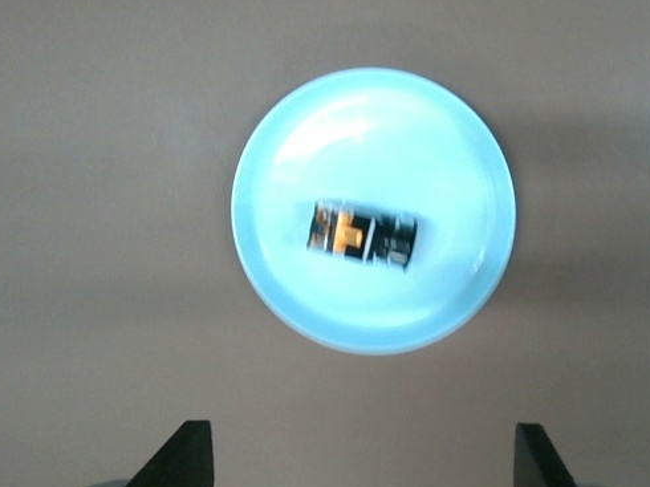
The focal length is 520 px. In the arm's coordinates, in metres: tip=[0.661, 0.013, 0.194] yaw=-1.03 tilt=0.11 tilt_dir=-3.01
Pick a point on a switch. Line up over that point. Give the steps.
Switch: at (362, 232)
Where the gripper would land: (393, 292)
Gap right in the picture ≈ -0.016 m
Gap up in the picture ≈ 0.047 m
Picture right, in the arm's axes = (cos(yaw), sin(yaw)) = (cos(-1.03), sin(-1.03)) = (0.515, -0.857)
Picture up, in the arm's axes = (-sin(yaw), cos(yaw)) = (0.857, 0.515)
Move = gap right × picture right + gap up × picture up = -0.016 × (0.515, -0.857) + 0.047 × (0.857, 0.515) = (0.032, 0.038) m
New position = tip + move = (0.661, 0.013) + (0.032, 0.038) = (0.693, 0.051) m
Length of the move = √(0.032² + 0.038²) = 0.050 m
Lined up before the move (within 0.02 m)? 0.050 ≥ 0.02, so no
